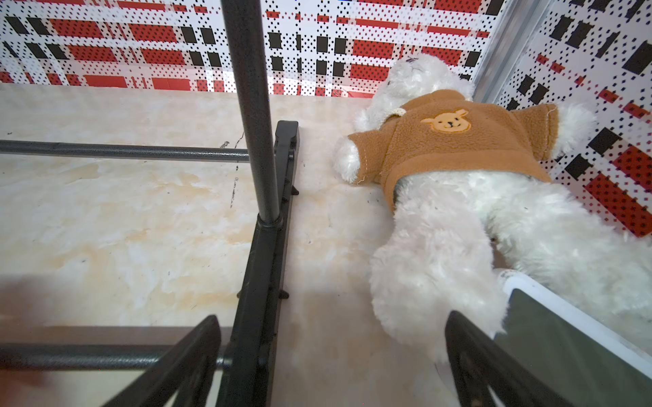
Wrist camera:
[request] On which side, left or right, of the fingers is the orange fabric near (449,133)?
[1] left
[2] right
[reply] [2]
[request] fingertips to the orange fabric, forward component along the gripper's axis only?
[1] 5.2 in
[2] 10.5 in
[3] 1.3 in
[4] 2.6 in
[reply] [1]
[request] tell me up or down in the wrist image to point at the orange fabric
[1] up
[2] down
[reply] [1]
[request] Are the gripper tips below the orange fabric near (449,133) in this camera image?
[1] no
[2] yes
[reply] [2]
